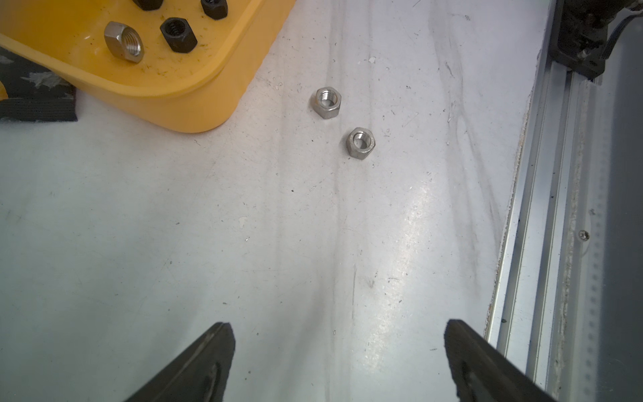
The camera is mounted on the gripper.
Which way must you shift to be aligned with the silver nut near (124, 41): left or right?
left
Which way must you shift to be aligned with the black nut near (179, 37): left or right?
left
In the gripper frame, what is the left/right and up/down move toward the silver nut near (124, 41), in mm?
left by 164 millimeters, then up by 114 millimeters
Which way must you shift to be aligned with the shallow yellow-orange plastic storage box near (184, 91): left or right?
left
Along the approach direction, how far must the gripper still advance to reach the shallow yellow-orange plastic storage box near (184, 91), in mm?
84 millimeters
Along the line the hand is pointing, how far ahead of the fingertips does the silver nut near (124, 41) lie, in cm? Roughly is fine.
15 centimeters
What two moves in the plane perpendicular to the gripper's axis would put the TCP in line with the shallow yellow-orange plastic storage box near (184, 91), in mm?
left by 86 millimeters, then up by 82 millimeters
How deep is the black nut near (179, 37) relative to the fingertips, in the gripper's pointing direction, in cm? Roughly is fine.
17 centimeters
